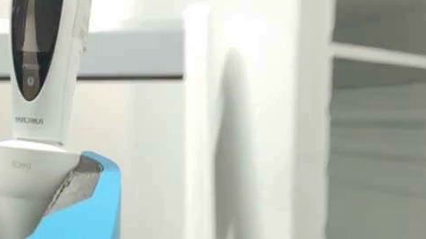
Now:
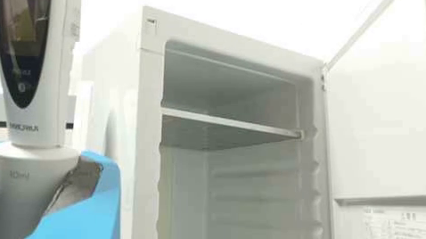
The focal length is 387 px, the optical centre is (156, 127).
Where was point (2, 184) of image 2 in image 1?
moved
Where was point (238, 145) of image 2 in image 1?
[375, 85]
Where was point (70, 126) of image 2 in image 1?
[179, 76]
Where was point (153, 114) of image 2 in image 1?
[320, 56]
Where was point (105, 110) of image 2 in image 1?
[220, 48]
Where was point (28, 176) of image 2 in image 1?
moved
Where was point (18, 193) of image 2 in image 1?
moved
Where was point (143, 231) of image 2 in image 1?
out of view
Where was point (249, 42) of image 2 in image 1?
out of view
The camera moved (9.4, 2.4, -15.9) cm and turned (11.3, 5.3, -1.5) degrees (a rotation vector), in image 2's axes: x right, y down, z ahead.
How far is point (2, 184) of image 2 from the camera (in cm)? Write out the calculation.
Same point in image 1: it moved, so can't triangulate
Depth by eye: about 11.4 cm
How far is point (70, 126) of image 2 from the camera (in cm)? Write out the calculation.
Same point in image 1: (179, 76)
Lens distortion: small
Corrected for the turn = (179, 76) rotated by (-11.3, -5.3, 1.5) degrees = (143, 153)
Parallax in x = 143 - 70 = 73 px
Pixels from centre = 143 - 156 = -13 px
Depth = (focal length * move right - pixels from centre * move ahead) / parallax = (387 * 9.4 - (-13) * (-15.9)) / 73 = (3637.8 - 206.7) / 73 = 3431.1 / 73 = 47.0 cm
